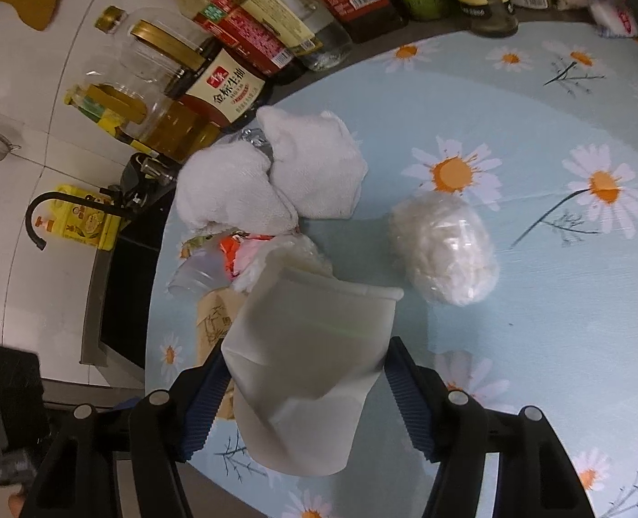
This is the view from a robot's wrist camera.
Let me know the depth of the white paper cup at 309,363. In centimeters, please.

8.6 cm.

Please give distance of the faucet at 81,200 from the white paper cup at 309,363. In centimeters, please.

73.8 cm.

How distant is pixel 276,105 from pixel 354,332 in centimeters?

30.5 cm.

